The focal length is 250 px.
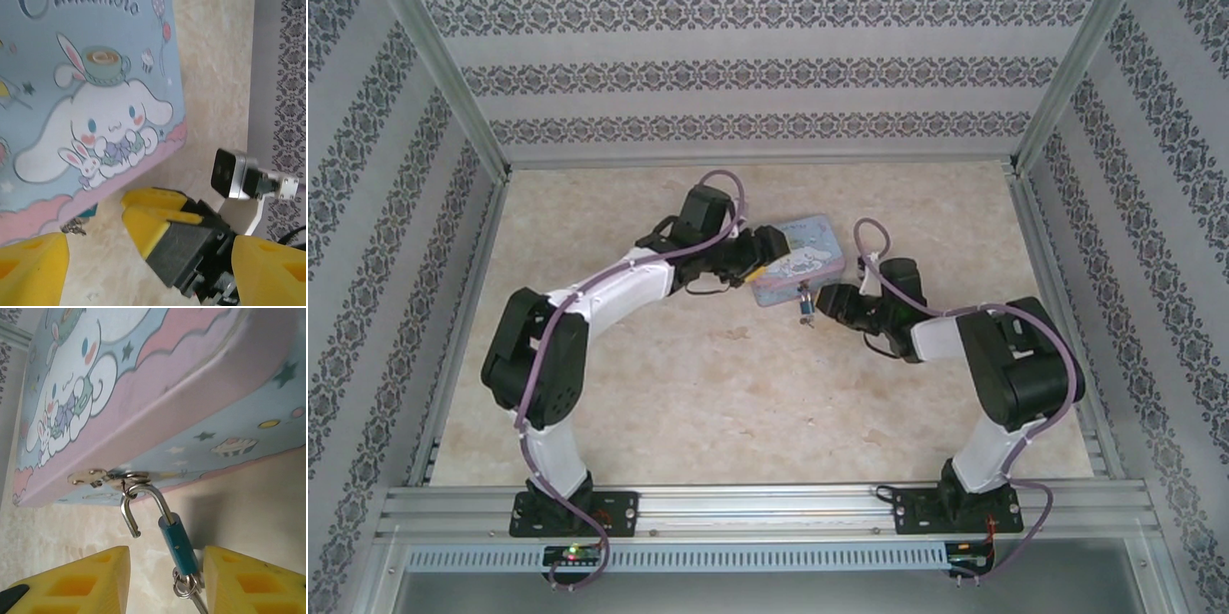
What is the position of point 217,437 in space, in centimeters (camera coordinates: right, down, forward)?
(2.1, -0.8, 8.1)

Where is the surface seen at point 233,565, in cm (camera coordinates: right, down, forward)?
(2.4, 3.1, 7.2)

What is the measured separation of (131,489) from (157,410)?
2.28 inches

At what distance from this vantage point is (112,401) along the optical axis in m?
0.075

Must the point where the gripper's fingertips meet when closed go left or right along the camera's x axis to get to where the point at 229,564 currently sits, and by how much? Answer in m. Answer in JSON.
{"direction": "right", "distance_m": 0.017}

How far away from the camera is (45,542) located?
33.2 centimetres

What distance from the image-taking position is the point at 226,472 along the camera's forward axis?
0.407 feet

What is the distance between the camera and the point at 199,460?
10.2cm

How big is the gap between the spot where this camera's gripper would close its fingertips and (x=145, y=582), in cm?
8.3

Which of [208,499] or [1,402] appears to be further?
[1,402]

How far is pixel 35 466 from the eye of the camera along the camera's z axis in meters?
0.130

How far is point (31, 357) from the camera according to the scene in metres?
0.177

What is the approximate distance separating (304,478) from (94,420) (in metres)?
0.083

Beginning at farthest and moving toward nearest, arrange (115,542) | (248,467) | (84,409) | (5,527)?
(5,527) > (115,542) > (248,467) > (84,409)

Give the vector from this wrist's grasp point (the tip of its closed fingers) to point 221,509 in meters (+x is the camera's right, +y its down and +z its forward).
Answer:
(0.029, -0.012, 0.033)

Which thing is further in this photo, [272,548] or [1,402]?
[1,402]

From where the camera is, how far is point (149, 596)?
15.8cm

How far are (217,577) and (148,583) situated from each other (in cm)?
10.3

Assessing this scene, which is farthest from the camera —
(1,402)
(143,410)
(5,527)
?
(1,402)

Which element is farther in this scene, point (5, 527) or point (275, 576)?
point (5, 527)

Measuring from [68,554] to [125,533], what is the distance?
11.3 cm

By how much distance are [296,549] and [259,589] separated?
0.117 feet

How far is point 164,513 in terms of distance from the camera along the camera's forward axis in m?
0.115

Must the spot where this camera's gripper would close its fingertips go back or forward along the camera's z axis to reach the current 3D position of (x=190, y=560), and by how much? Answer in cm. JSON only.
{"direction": "forward", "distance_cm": 2.5}

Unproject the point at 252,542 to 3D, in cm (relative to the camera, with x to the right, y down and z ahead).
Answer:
(4.5, 3.7, 10.9)

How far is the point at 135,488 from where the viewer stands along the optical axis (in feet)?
0.366

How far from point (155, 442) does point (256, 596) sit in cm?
4.9
